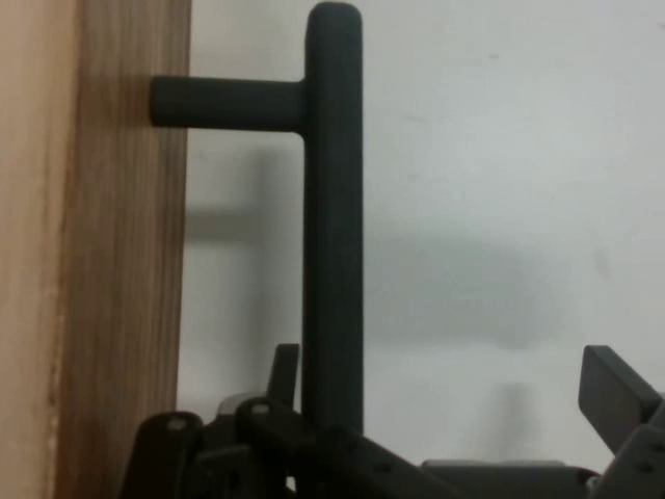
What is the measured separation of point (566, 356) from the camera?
23.9cm

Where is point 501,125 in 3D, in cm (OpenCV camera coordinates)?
(6.6, -4.9, 24.9)

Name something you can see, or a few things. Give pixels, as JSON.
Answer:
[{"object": "black bar handle", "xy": [333, 208]}]

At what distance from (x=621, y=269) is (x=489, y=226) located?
53 mm

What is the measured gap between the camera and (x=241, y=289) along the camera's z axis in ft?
0.787

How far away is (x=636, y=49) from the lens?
25.3cm

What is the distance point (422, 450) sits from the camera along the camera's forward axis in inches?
9.24

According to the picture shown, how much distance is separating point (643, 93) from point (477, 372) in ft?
0.422

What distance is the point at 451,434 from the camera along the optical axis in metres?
0.235

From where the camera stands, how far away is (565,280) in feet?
0.795

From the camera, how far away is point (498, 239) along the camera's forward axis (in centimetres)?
24.3

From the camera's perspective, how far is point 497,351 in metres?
0.239

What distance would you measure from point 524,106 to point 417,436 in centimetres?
13.4

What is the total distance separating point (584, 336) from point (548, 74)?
10.4 centimetres

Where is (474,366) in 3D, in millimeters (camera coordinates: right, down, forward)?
(53, 45, 238)
